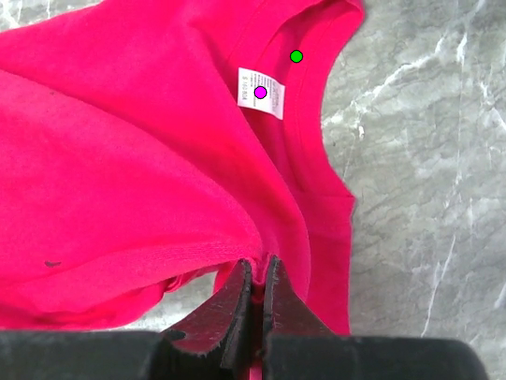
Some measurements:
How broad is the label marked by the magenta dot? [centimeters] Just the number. 3.4
